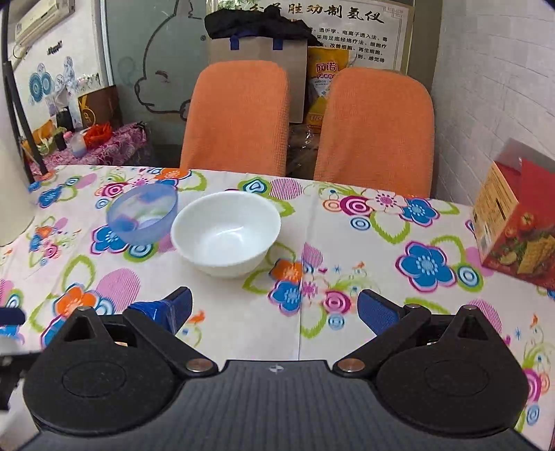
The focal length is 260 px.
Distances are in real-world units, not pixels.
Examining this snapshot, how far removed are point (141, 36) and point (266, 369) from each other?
1.705 meters

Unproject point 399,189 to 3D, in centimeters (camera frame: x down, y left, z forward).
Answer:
(-12.1, -38.5, 75.9)

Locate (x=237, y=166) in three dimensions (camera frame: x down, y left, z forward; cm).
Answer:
(-20.1, 13.6, 82.9)

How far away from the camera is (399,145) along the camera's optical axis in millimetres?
710

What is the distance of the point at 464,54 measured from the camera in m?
0.586

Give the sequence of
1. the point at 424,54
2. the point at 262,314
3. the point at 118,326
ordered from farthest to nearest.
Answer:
the point at 424,54 → the point at 262,314 → the point at 118,326

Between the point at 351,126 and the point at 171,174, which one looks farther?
the point at 351,126

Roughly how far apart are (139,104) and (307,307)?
166.8 cm

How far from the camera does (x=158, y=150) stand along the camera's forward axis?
1.519 m

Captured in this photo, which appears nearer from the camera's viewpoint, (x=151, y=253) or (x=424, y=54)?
(x=151, y=253)

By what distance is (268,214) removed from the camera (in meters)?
0.283

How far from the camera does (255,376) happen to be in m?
0.052

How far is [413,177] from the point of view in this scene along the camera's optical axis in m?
0.733

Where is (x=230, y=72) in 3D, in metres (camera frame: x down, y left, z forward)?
(-0.499, 0.153, 0.719)

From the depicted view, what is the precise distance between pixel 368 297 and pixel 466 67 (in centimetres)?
98.7

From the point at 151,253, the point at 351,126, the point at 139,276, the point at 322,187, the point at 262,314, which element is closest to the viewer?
the point at 262,314

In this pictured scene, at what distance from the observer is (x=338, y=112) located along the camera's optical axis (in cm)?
71.5

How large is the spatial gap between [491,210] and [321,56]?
0.986 meters

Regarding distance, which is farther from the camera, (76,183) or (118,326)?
(76,183)

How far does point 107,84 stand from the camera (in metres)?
1.257

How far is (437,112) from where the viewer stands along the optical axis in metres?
0.898

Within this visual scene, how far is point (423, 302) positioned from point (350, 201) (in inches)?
7.38

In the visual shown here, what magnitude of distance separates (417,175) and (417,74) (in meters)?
0.626
